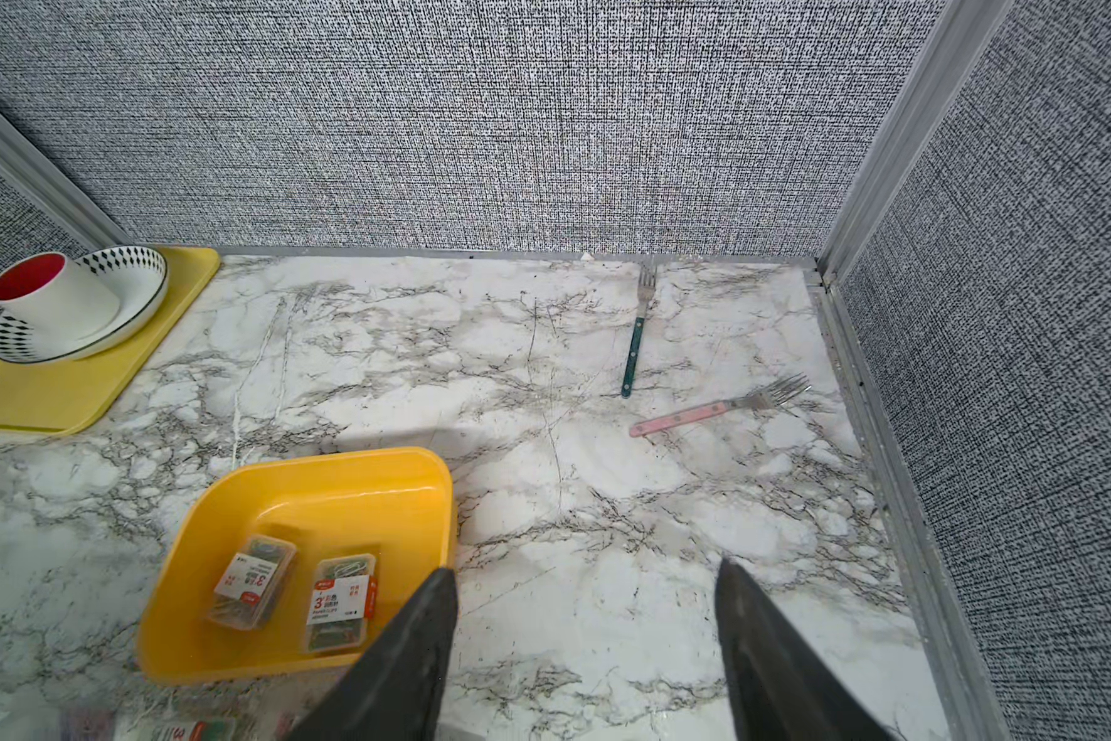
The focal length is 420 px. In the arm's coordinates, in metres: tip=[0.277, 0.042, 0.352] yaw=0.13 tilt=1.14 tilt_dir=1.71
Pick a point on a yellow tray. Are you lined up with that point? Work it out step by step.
Yellow tray: pixel (366, 501)
Where the gripper would land if lowered vertically: (596, 686)
Gap right in the image ≈ -0.247 m
Gap up in the image ≈ 0.147 m
Image right, in the arm's axes = (cos(yaw), sin(yaw)) = (cos(0.13), sin(0.13)) = (0.992, 0.130)
Image up, in the arm's axes = (-sin(yaw), cos(yaw)) = (-0.130, 0.992)
Move = gap right × image right + gap up × image up = -0.247 × (0.992, 0.130) + 0.147 × (-0.130, 0.992) = (-0.264, 0.114) m
Target = tip + move = (0.277, 0.042) + (-0.264, 0.114) = (0.013, 0.156) m
Distance to move = √((-0.264)² + 0.114²) = 0.288 m
Lined up (within 0.02 m)? 0.288 ≥ 0.02, so no
